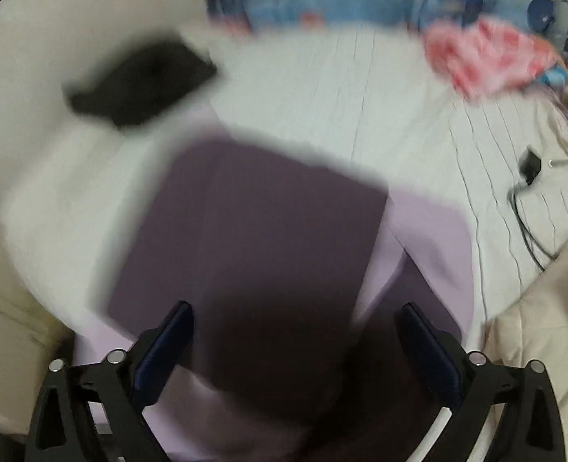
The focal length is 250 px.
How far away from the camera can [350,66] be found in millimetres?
538

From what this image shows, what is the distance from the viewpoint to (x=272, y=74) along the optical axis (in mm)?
591

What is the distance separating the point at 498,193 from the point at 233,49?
3.093 feet

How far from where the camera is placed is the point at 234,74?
2.130 ft

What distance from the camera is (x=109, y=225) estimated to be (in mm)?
411

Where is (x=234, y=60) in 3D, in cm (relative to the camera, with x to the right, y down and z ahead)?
(-17.5, -57.8, 69.8)

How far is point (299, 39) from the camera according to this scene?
680mm

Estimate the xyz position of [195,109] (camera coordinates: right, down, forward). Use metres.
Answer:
(-0.241, -0.326, 0.587)

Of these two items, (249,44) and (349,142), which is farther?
(249,44)

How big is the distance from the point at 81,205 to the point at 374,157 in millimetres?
664

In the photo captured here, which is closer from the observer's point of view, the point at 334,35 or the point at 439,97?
the point at 439,97

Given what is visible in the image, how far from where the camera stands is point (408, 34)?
0.557m

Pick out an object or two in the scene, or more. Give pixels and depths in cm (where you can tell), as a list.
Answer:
- white striped sheet [338, 103]: 45.7 cm
- black garment [142, 83]: 54.0 cm
- beige quilt [541, 315]

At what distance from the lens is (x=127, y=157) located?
543mm

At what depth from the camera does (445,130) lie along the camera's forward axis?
1.164ft

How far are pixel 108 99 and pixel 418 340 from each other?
88.6 centimetres

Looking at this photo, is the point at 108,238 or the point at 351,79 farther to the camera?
the point at 351,79

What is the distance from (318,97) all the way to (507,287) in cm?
49.1
